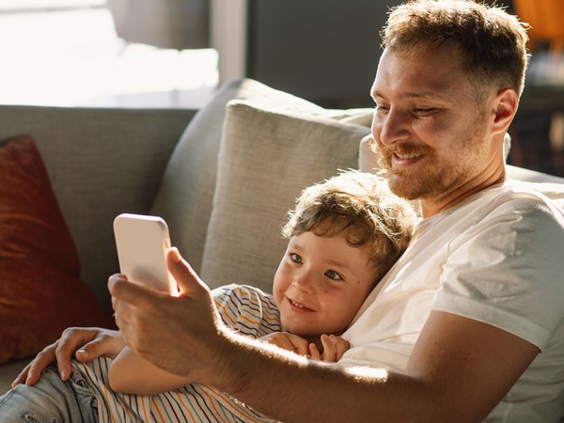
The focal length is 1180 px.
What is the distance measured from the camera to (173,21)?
18.9 feet

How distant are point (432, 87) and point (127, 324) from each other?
1.90ft

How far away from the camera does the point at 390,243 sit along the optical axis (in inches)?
68.4

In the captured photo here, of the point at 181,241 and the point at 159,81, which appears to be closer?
the point at 181,241

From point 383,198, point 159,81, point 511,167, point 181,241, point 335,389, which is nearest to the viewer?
point 335,389

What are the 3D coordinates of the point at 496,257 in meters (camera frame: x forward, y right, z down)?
(1.45, 0.27, 0.06)

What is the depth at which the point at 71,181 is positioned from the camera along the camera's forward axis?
8.76 feet

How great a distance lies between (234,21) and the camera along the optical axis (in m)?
5.76

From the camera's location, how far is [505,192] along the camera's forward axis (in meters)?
1.59

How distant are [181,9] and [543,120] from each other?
2.33m

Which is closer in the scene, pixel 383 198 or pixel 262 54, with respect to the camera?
pixel 383 198

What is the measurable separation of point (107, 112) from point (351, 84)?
11.3 feet

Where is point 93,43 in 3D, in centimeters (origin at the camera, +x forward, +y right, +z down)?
(558, -88, -78)

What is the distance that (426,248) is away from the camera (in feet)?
5.34

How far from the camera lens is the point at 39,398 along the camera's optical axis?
70.5 inches

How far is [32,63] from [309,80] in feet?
4.50

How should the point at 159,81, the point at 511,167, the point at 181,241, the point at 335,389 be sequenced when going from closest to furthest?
the point at 335,389
the point at 511,167
the point at 181,241
the point at 159,81

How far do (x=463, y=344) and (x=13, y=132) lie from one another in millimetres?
1544

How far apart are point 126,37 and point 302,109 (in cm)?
330

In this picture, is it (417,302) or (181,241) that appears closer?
(417,302)

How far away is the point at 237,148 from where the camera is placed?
7.77 ft

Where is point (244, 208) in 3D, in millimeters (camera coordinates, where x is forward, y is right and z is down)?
(2317, -72, -6)

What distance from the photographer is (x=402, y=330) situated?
1581 mm
